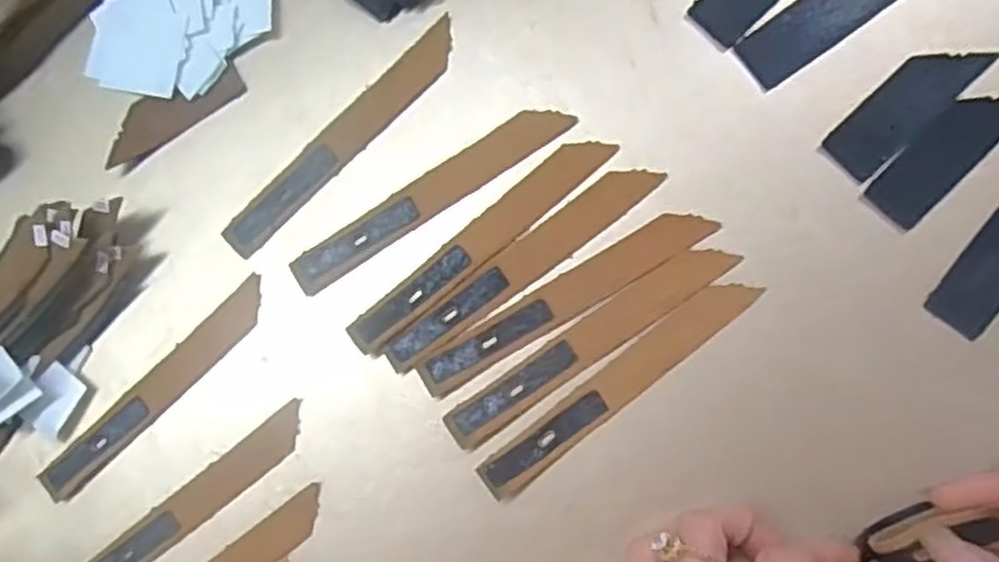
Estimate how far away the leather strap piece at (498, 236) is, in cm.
29.7
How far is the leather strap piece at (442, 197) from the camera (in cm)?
30.1
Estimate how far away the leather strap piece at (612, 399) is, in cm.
28.6
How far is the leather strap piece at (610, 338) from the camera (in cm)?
29.0
